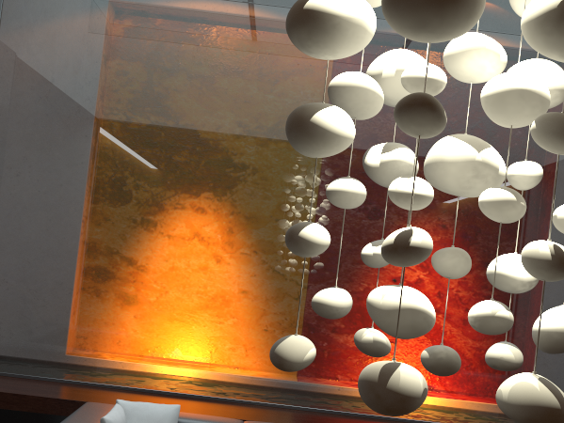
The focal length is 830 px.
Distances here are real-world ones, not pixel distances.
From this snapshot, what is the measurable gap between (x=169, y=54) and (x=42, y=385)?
2509 millimetres

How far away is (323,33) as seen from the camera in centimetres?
137

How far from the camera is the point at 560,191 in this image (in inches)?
238

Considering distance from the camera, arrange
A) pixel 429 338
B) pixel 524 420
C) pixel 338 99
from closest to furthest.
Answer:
1. pixel 524 420
2. pixel 338 99
3. pixel 429 338

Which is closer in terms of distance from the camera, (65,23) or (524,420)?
(524,420)

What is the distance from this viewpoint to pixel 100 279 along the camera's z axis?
5.99 m

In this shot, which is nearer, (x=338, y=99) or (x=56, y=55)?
(x=338, y=99)

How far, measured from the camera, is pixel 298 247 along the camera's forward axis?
1389mm

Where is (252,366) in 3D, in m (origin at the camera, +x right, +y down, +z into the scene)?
(-0.21, 1.11, 5.96)

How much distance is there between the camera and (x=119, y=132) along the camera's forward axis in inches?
238

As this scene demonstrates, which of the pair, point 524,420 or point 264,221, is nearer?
point 524,420

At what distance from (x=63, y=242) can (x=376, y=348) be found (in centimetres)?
462

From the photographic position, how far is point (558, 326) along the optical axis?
4.95 feet

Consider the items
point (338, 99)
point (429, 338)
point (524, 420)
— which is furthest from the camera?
point (429, 338)

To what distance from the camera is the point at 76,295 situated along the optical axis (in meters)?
5.98

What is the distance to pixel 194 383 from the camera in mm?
5953

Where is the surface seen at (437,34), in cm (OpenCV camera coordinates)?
(22, -26, 122)

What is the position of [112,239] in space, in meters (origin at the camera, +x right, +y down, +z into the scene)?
(-1.22, 0.20, 6.00)

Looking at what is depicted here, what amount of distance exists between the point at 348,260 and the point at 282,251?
1.57 feet

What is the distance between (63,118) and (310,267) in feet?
6.81

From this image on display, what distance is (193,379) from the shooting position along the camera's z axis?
595 centimetres

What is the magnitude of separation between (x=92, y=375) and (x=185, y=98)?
6.90 ft

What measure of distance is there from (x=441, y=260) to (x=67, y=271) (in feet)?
15.7
